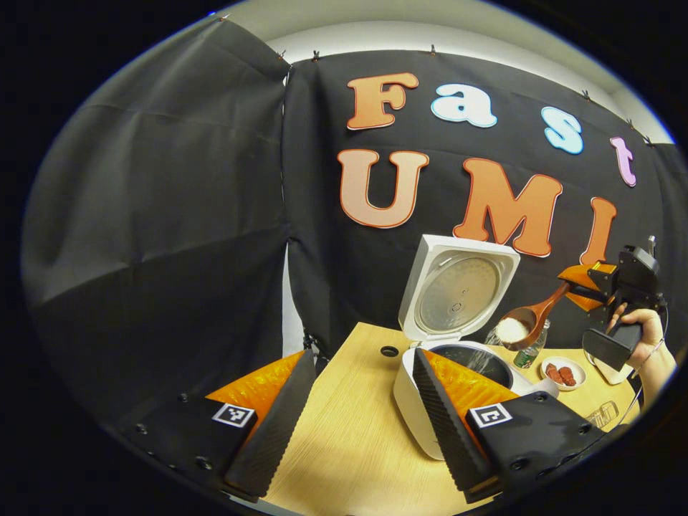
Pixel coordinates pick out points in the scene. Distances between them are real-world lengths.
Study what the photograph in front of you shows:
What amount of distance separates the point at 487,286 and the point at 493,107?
725 millimetres

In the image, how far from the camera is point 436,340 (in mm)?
443

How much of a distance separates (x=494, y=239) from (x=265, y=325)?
958 millimetres

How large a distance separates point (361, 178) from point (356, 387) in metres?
0.748

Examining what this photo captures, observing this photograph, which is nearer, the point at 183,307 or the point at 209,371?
the point at 183,307

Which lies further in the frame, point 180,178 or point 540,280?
point 540,280

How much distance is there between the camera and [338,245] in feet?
3.064

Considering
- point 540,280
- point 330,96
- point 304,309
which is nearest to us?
point 540,280

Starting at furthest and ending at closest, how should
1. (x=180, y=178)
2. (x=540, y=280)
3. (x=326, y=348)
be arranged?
(x=326, y=348), (x=540, y=280), (x=180, y=178)

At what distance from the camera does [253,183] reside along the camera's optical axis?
701 millimetres

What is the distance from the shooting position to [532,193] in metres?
0.531

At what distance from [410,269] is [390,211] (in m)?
0.246

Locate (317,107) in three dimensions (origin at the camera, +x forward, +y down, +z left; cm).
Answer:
(78.3, -73.6, 12.8)

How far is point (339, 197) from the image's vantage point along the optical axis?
0.851m

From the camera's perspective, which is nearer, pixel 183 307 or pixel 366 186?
pixel 183 307

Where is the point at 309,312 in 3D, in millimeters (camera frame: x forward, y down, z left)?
(1047, 288, 163)

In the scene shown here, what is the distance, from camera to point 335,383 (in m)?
0.501

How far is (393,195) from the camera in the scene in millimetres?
741

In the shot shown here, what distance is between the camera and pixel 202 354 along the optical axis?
55.9 cm

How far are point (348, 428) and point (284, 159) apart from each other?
1.012 m

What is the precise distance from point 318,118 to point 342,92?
0.544ft

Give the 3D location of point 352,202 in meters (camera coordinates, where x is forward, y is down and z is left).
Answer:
(0.822, -0.232, -0.031)

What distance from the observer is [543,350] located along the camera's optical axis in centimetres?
55.9
